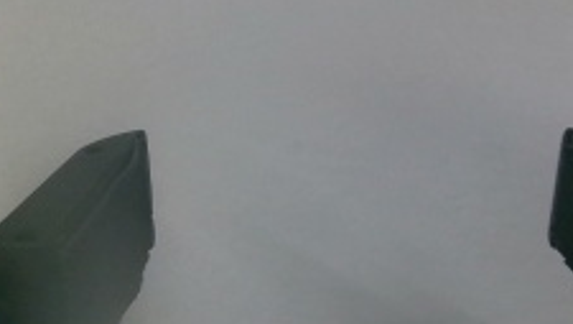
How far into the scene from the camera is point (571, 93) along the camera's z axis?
173 millimetres

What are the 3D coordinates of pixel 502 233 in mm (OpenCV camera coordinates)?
(58, 19, 148)

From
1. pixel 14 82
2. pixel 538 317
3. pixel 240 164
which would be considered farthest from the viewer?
pixel 14 82

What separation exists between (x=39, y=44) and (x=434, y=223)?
0.537ft

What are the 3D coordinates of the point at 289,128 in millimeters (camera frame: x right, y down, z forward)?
(1, -11, 177)

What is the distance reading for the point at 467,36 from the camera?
19.4cm

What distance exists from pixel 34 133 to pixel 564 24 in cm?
18.9

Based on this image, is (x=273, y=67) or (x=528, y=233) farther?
(x=273, y=67)

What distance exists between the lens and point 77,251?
69 mm

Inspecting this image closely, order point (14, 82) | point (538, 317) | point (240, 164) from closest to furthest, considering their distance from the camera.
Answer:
point (538, 317)
point (240, 164)
point (14, 82)

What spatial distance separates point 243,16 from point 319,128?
6.5cm

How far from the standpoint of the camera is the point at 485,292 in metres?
0.139

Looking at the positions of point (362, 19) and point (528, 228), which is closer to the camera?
point (528, 228)

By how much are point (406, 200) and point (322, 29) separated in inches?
3.13

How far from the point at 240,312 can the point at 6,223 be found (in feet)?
0.269

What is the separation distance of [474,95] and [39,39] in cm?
16.6

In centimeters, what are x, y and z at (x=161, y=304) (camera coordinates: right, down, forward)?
(-3.2, 3.7, 14.6)

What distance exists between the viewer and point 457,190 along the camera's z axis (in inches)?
6.18

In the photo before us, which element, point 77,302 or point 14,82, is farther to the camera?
point 14,82

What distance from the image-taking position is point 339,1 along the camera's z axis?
213 millimetres

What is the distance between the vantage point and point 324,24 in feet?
0.674

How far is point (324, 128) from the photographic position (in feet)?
0.576

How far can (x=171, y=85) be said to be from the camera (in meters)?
0.195
